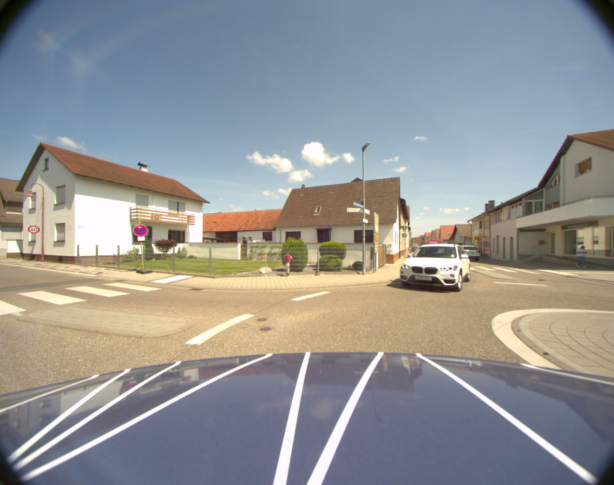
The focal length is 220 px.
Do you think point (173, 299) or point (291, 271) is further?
point (291, 271)

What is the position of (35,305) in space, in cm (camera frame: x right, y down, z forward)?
(-734, 164, 580)

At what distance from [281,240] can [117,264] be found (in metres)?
13.0

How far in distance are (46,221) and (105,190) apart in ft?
19.0

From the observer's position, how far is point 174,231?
69.0 feet

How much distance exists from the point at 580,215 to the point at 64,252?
1411 inches

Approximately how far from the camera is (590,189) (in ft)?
54.8

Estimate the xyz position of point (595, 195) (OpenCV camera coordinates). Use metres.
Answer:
(21.71, -3.70, 16.30)

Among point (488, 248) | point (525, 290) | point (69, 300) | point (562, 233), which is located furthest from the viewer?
point (488, 248)

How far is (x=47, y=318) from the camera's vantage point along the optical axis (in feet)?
15.6

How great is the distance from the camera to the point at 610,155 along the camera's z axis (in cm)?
1501

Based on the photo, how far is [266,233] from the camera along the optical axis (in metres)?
26.7

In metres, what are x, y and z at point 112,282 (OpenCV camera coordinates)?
(-8.97, 1.70, 9.89)

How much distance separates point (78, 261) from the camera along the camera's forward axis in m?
14.9

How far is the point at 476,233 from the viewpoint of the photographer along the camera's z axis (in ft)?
127

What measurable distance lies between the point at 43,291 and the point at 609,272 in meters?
28.4

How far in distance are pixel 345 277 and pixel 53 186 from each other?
74.2ft

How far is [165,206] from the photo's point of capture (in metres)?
20.2

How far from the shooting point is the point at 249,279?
969 cm

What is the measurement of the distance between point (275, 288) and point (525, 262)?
2606 cm

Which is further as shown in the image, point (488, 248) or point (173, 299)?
point (488, 248)

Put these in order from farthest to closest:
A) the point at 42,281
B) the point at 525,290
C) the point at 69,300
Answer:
the point at 42,281, the point at 525,290, the point at 69,300

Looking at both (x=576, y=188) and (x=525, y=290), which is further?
(x=576, y=188)
